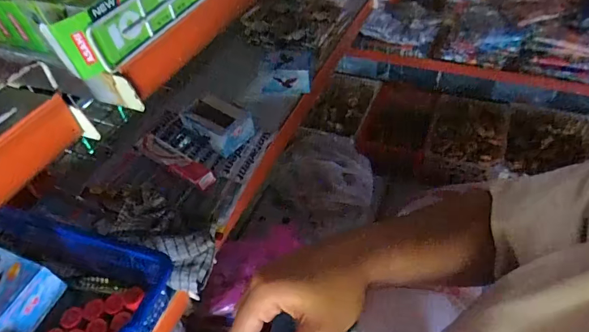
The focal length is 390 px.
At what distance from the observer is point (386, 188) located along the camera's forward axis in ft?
4.529

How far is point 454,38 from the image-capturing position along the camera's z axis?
1.127 meters

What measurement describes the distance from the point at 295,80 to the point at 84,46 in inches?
18.85

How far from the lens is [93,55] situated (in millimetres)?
339

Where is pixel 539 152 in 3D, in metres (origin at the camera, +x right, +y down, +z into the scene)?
(0.911, -0.049, 1.428)

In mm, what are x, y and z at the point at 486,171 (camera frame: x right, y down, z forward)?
(703, 22, 1404)

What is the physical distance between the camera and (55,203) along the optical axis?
64.9 cm

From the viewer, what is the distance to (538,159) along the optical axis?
4.655 ft

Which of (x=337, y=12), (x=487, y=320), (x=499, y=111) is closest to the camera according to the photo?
(x=487, y=320)

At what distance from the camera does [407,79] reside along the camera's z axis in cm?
182.7

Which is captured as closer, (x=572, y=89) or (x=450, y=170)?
(x=572, y=89)

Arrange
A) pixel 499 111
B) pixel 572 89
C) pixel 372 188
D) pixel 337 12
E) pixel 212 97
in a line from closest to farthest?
pixel 212 97 < pixel 337 12 < pixel 572 89 < pixel 372 188 < pixel 499 111

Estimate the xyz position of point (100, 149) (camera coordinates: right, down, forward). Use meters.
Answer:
(-0.357, -0.030, 0.714)

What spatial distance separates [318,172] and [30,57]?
1087 millimetres

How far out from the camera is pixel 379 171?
4.706ft

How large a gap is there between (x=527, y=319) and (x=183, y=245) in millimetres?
397

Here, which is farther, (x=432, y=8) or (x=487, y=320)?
(x=432, y=8)

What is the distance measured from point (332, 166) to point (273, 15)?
641 mm

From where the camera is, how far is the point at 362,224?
54.46 inches

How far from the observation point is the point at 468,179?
56.40 inches

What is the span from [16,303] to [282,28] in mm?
702

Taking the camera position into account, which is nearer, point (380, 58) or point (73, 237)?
point (73, 237)

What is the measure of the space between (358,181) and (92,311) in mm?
1052
